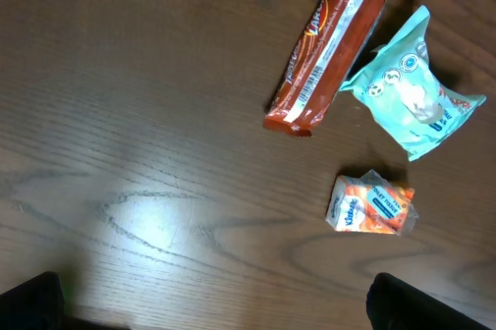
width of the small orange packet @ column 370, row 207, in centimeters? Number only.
7.9
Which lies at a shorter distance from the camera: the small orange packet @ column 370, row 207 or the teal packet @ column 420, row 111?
teal packet
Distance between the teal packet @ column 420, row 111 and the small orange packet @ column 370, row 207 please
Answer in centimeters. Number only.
9.9
